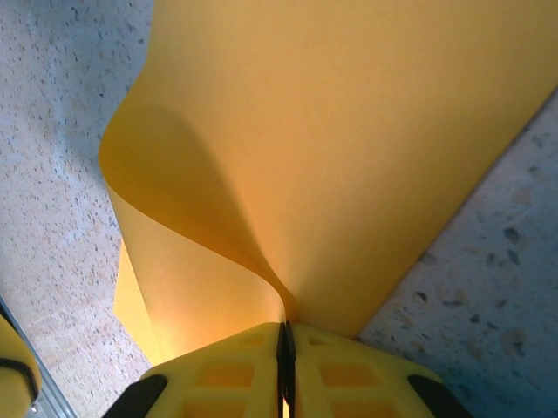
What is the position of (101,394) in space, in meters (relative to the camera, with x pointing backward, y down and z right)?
(-0.218, 0.118, -0.115)

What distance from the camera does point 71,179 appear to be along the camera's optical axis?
0.535 ft

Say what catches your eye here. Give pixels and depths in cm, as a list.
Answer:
- paper (349, 131): 6.8 cm

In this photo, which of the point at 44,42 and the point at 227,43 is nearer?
the point at 227,43

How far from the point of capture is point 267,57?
0.249 feet

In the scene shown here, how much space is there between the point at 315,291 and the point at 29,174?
0.202 m

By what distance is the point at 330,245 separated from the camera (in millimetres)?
77

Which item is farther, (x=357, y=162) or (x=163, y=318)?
(x=163, y=318)

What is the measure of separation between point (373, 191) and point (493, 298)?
1.12 inches

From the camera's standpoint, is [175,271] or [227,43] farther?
[175,271]

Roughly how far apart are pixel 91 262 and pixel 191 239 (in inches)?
3.78

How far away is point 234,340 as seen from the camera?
77 millimetres

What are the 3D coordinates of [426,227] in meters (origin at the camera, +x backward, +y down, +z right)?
(-0.064, 0.003, 0.027)

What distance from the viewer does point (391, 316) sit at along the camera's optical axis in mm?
73

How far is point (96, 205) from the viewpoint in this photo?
0.502 feet

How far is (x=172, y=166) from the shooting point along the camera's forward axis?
0.354 ft

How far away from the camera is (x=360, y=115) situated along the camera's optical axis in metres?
0.066

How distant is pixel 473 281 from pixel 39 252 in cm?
25.8
